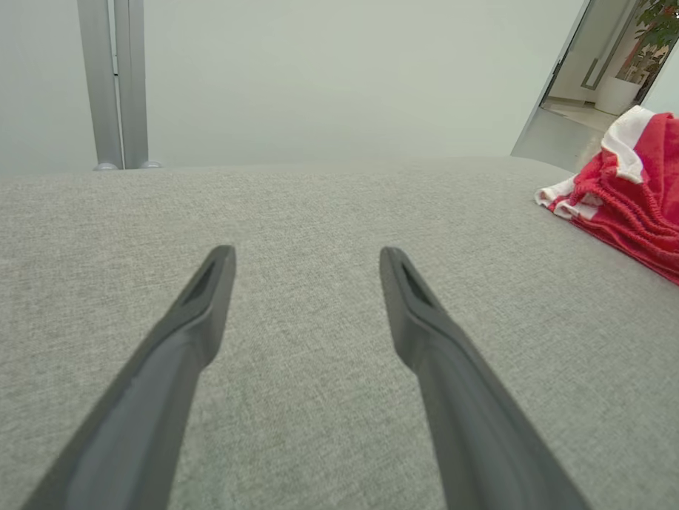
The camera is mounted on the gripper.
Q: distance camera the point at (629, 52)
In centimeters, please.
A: 390.6cm
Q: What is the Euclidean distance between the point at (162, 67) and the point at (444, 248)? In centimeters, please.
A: 46.8cm
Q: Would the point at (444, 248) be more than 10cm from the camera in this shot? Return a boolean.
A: true
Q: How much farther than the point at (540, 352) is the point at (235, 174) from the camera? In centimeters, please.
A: 10.5cm
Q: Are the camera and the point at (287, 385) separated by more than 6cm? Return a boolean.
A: true
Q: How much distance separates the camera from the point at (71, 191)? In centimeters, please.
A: 20.9cm
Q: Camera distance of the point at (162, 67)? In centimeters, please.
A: 47.2cm
